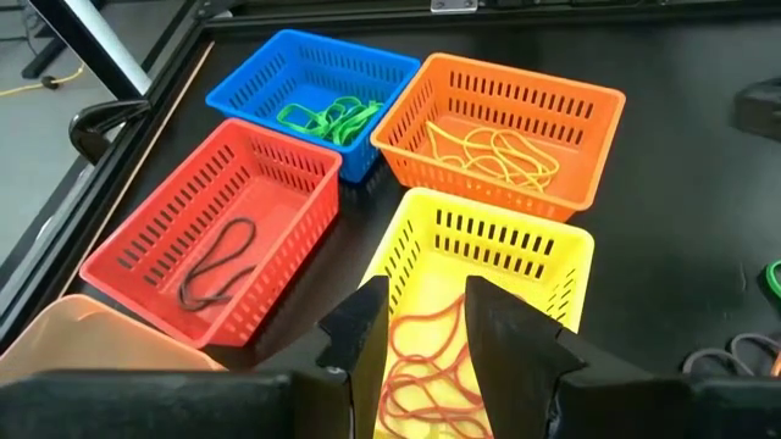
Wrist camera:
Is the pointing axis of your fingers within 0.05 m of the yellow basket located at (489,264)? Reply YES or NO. NO.
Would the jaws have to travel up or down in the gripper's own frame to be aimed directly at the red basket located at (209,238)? Down.
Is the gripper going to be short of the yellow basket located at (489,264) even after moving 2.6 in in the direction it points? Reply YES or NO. YES.
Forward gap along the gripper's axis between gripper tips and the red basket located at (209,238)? Roughly 19.8 cm.
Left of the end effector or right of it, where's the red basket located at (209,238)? Left.
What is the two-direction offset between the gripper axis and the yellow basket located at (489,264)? Right by 5.5 cm, then down by 6.3 cm.
